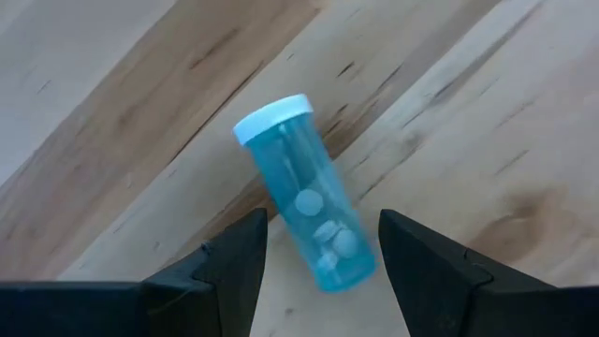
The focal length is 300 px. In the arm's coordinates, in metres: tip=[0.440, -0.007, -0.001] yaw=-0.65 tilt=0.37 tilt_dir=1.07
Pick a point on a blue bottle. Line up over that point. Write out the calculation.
Blue bottle: at (308, 208)
Going straight down, the gripper lands at: (329, 223)
Offset right in the picture: about -0.008 m
Offset up in the picture: about 0.007 m
Picture right, in the arm's axes = (cos(yaw), sin(yaw)) = (cos(-0.65), sin(-0.65)) = (0.796, -0.605)
Picture up, in the arm's axes = (-sin(yaw), cos(yaw)) = (0.605, 0.796)
Move = offset right * picture right + offset up * picture up = -0.008 * (0.796, -0.605) + 0.007 * (0.605, 0.796) = (-0.002, 0.010) m
Target = tip + move = (0.440, -0.007) + (-0.002, 0.010) = (0.438, 0.003) m
Distance to move = sqrt((-0.002)^2 + 0.010^2) = 0.010 m
Lined up before the move (within 0.02 m)? 0.010 < 0.02, so yes
